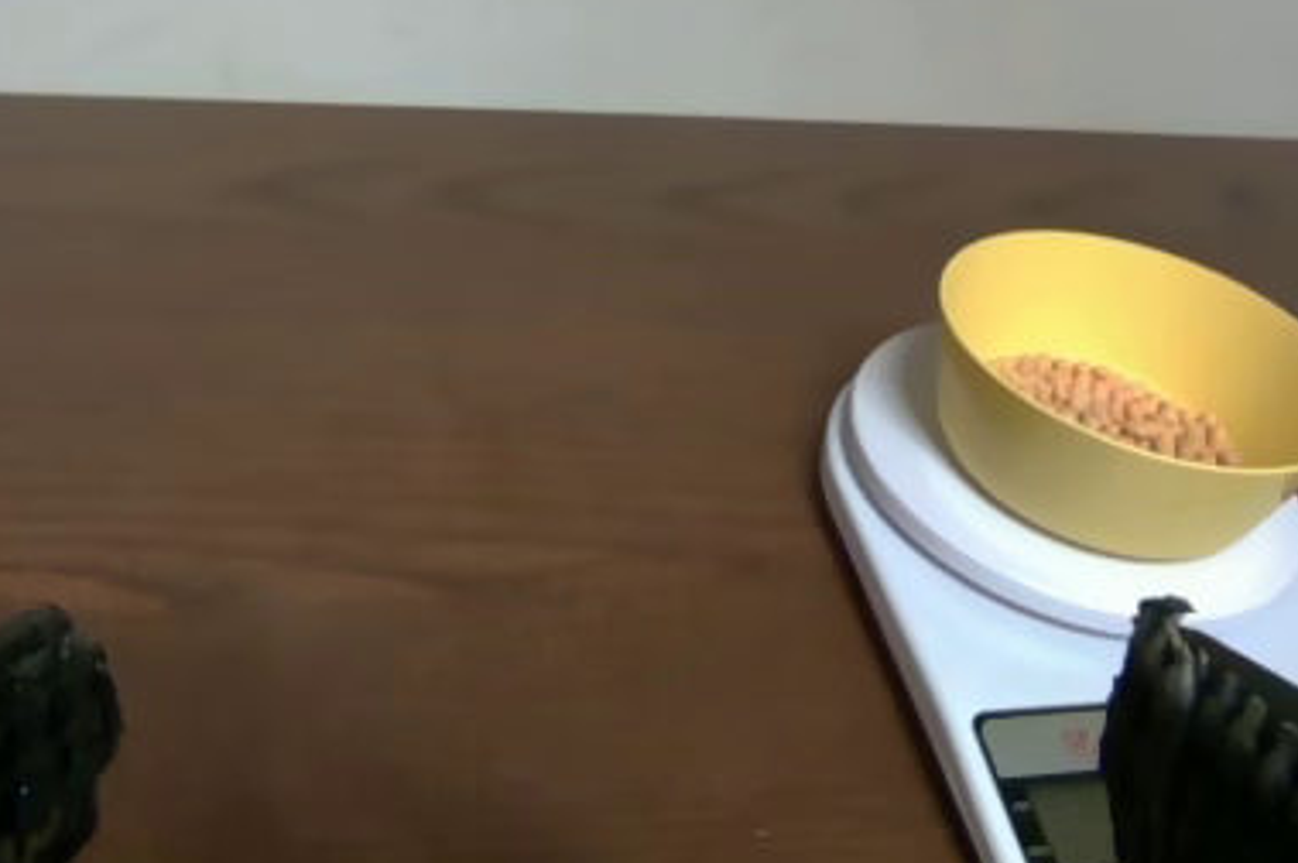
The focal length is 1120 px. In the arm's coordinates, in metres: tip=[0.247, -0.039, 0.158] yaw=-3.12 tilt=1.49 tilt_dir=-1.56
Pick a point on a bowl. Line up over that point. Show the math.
Bowl: pixel (1200, 347)
Spot straight below the gripper: below the image
Gap right in the image ≈ 0.204 m
Gap up in the image ≈ 0.241 m
Image right, in the arm's axes = (cos(yaw), sin(yaw)) = (cos(-3.12), sin(-3.12)) = (-1.000, -0.022)
Image up, in the arm's axes = (-sin(yaw), cos(yaw)) = (0.022, -1.000)
Move = gap right × image right + gap up × image up = 0.204 × (-1.000, -0.022) + 0.241 × (0.022, -1.000) = (-0.199, -0.245) m
Goal = tip + move = (0.247, -0.039) + (-0.199, -0.245) = (0.048, -0.284) m
Distance to move = √((-0.199)² + (-0.245)²) = 0.316 m
Lined up before moving (within 0.02 m)? 0.316 ≥ 0.02, so no
